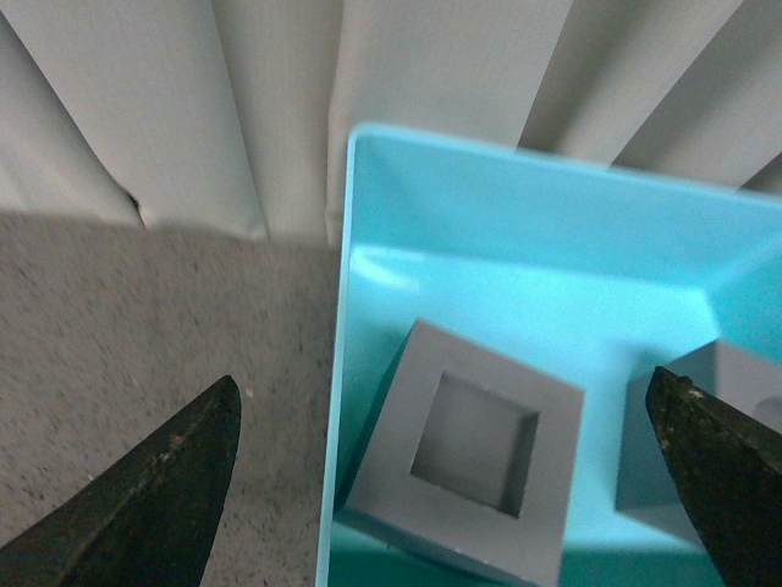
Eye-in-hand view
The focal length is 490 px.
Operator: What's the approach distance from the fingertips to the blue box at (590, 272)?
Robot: Around 26.0 cm.
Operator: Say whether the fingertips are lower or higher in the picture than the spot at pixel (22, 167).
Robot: Lower.
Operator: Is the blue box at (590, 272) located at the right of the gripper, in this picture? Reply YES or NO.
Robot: YES.
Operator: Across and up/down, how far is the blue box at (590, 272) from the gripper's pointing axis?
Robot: Right 14.6 cm and down 10.3 cm.
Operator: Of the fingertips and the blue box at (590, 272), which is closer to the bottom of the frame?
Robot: The fingertips.
